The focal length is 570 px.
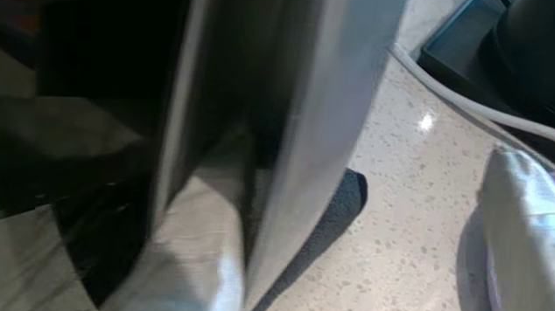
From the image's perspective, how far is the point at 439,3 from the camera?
0.498m

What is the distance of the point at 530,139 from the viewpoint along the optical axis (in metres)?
0.397

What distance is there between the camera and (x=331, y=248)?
1.003 ft

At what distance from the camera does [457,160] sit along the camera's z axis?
1.223 ft

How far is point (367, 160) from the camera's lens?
1.162 feet

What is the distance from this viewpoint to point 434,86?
1.332 ft

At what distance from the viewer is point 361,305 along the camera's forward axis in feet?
0.940

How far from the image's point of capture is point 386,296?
293mm

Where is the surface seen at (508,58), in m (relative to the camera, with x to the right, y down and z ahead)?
(0.177, -0.074, 0.421)

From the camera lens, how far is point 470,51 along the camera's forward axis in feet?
1.464

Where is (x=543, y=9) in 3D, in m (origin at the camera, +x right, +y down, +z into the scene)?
(0.188, -0.103, 0.388)
